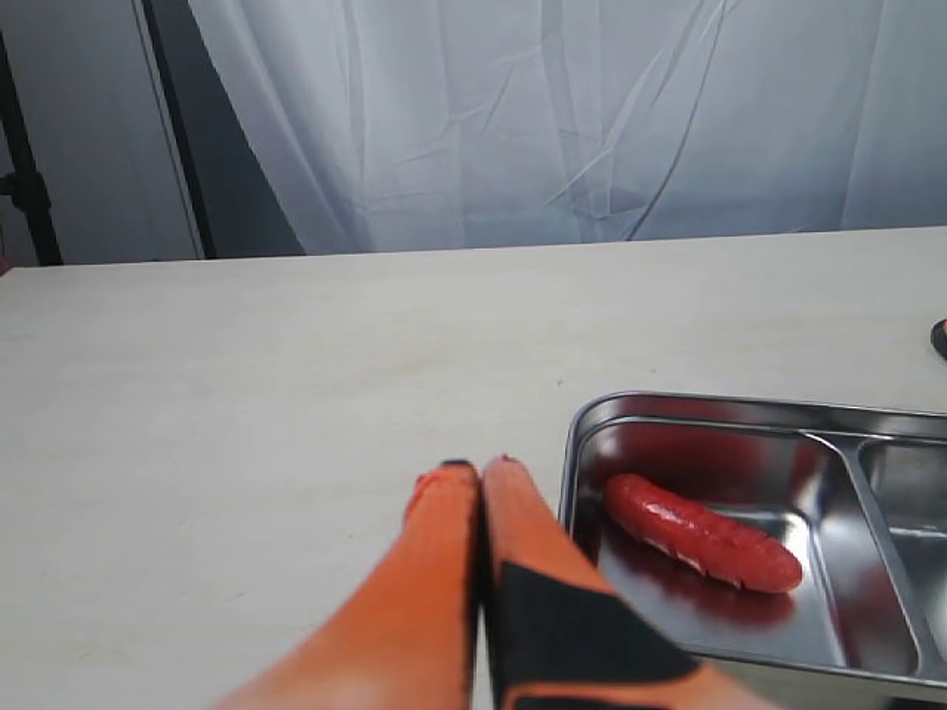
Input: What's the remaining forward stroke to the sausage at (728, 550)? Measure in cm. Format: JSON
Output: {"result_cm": 17.8}
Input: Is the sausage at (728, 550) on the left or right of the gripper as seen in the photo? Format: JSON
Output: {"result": "right"}
